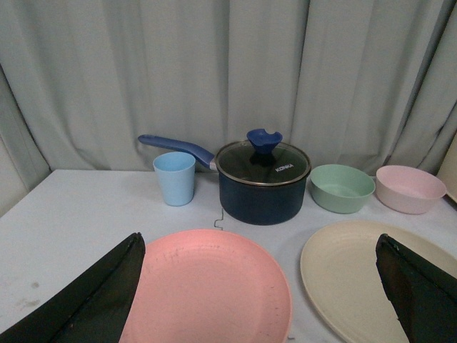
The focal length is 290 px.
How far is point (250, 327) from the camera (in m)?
0.332
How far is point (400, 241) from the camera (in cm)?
44.9
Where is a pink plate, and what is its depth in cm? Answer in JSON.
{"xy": [211, 286], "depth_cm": 38.4}
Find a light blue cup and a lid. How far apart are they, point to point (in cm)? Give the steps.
Light blue cup: at (170, 181), depth ~ 50.6 cm
Lid: at (286, 166), depth ~ 48.6 cm
Difference in the image plane ~ 20.4 cm
Depth difference = 50.6 - 48.6 = 2.0 cm
Distance = sqrt(difference in the image plane**2 + depth difference**2) = sqrt(20.4**2 + 2.0**2) = 20.5 cm
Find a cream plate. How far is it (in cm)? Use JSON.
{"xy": [341, 280], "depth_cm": 39.2}
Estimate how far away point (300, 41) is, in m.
0.477
